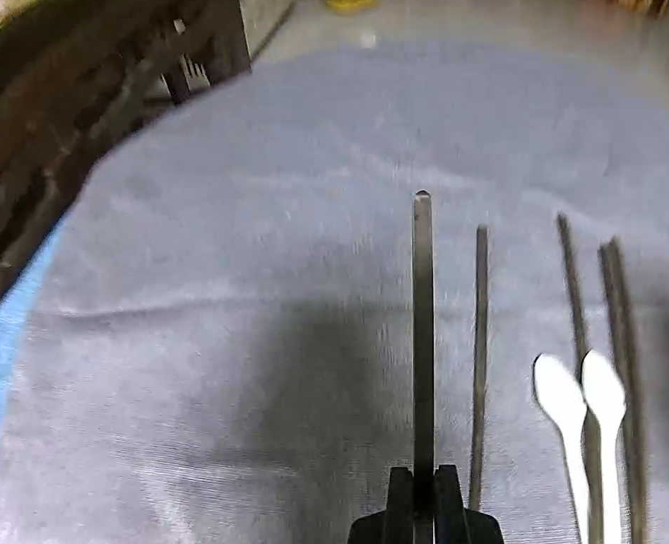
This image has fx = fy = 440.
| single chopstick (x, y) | (573, 279) |
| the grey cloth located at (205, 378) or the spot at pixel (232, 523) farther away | The grey cloth located at (205, 378) |
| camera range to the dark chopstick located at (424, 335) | 120 mm |
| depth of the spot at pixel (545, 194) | 286 mm |
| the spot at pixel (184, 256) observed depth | 277 mm |
